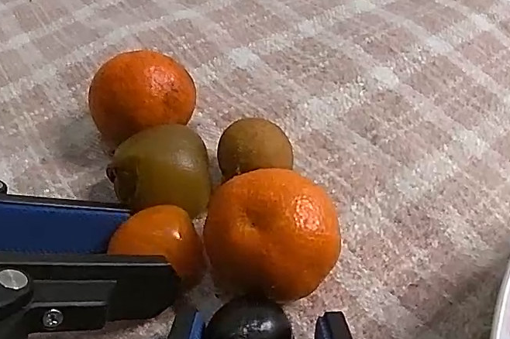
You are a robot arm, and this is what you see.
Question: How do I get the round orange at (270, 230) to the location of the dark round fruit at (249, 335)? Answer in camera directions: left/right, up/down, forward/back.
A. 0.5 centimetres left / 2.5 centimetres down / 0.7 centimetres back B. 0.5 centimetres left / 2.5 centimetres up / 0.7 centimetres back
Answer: A. 0.5 centimetres left / 2.5 centimetres down / 0.7 centimetres back

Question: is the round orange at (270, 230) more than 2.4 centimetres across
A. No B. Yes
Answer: B. Yes

